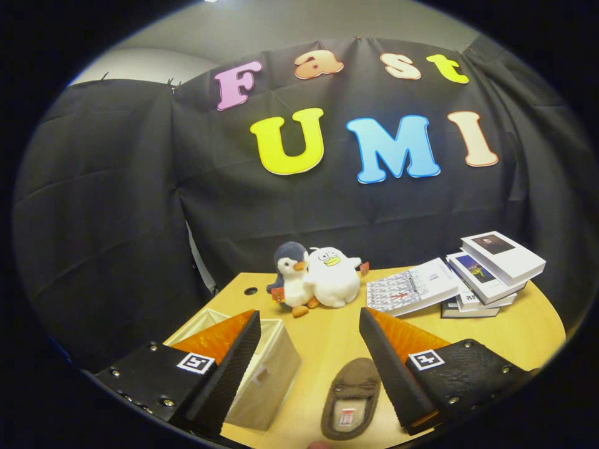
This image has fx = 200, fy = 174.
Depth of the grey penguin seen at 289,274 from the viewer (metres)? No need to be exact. 0.56
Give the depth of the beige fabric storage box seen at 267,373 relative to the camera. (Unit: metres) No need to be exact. 0.24
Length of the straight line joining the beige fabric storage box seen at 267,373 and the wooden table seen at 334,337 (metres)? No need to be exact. 0.25
